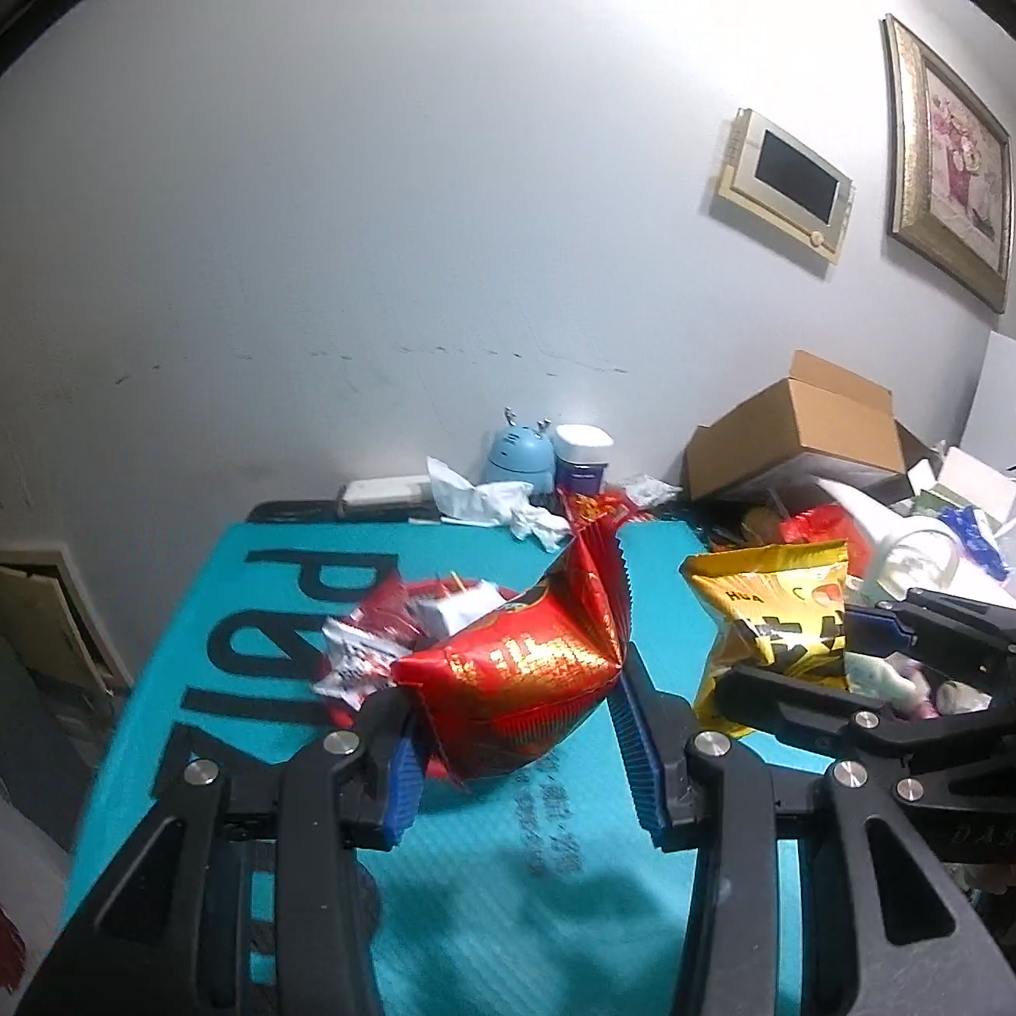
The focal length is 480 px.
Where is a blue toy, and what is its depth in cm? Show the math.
Location: (521, 453)
Edge pixels: (491, 444), (554, 459)
Span in pixels = sqrt((554 - 491)**2 + (459 - 444)**2) = 65 px
Real span ~ 7.8 cm
Depth = focal length * real span / span in pixels = 480 * 7.8 / 65 = 57.6 cm
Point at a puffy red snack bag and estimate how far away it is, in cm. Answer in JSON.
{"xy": [504, 689], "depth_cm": 8.6}
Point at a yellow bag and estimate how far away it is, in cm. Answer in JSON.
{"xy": [778, 601], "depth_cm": 13.9}
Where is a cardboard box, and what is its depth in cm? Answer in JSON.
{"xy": [825, 421], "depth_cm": 46.8}
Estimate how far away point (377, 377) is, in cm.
55.7
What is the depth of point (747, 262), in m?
0.542
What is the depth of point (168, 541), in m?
0.609
